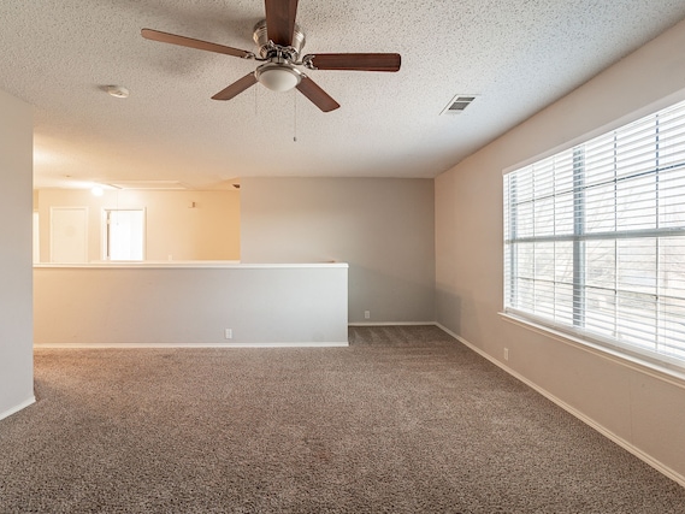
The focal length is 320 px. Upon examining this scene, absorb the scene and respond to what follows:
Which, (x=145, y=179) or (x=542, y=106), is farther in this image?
(x=145, y=179)

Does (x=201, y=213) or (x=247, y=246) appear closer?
(x=247, y=246)

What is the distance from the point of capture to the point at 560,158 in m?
2.59

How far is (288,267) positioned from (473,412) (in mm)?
2736

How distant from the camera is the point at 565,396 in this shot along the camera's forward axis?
8.12 ft

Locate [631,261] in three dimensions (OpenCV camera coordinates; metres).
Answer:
(1.82, 0.03, 1.98)

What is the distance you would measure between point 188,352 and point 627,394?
422 cm

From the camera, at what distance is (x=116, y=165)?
4.71 meters

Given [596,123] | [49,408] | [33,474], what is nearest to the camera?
[33,474]

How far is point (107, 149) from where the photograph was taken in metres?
3.97

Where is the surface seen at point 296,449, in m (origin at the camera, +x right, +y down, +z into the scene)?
(-0.28, 1.21, 2.04)

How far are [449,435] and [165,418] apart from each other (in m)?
2.06

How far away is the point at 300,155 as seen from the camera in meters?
4.20

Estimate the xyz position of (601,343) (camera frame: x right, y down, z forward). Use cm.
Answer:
(180, 60, 219)

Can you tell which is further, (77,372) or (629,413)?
(77,372)

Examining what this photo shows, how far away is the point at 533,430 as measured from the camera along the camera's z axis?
220 centimetres

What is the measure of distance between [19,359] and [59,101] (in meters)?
2.08

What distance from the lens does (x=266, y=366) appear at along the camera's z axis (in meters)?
3.53

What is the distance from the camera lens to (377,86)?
2.38m

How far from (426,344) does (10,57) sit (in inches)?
180

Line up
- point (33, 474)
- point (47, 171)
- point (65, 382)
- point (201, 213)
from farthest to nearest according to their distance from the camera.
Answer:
1. point (201, 213)
2. point (47, 171)
3. point (65, 382)
4. point (33, 474)

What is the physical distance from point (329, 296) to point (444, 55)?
303 cm

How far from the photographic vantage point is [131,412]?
8.33ft
